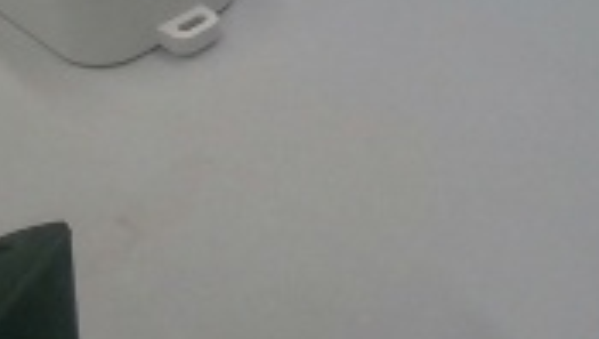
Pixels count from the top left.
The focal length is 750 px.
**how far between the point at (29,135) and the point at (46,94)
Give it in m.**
0.018

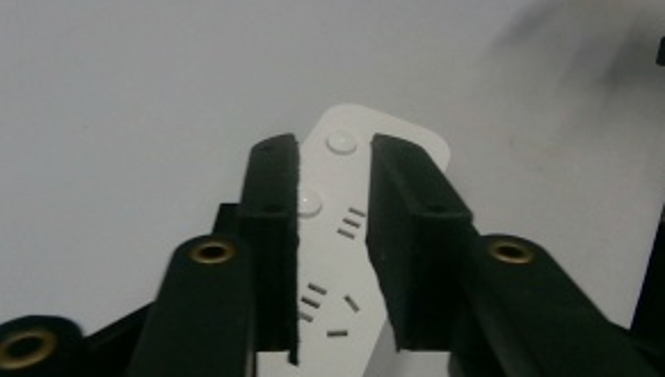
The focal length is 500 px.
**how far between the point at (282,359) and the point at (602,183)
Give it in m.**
0.216

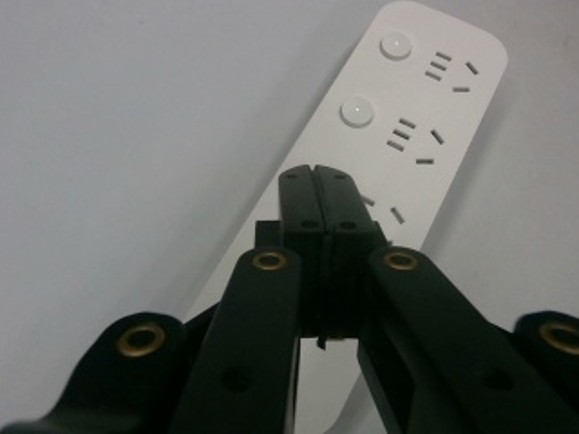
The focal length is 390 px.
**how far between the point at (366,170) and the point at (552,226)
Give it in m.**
0.102

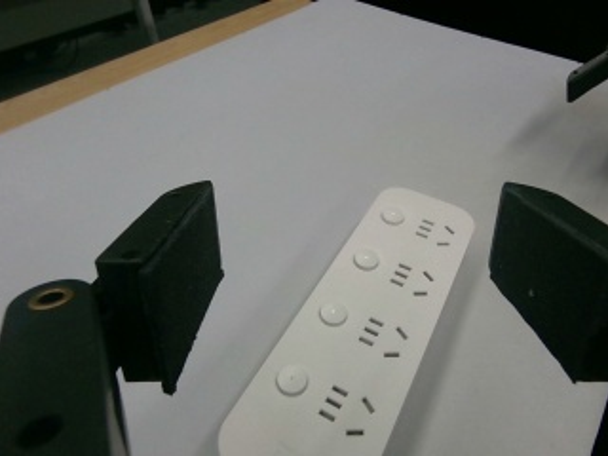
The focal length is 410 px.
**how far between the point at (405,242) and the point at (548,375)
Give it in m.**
0.109

